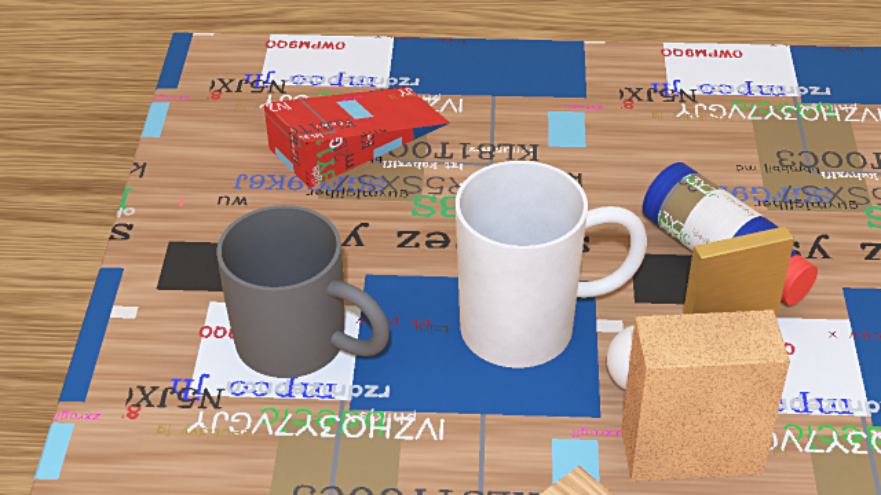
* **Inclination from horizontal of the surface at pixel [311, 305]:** 89°
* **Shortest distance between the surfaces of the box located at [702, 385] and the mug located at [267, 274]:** 144 mm
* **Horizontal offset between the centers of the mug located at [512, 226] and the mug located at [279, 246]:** 145 mm
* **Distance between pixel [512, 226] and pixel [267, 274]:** 160 mm
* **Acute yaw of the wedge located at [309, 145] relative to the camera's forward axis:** 54°
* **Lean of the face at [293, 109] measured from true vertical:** 71°
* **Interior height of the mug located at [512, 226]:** 102 mm
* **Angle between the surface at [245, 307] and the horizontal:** 89°
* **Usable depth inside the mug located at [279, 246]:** 77 mm
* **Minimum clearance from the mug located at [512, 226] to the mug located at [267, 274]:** 53 mm
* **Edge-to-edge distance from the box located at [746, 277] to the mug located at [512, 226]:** 32 mm
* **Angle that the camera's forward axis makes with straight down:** 46°
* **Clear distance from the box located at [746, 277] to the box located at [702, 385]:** 62 mm
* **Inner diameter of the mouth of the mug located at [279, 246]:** 69 mm
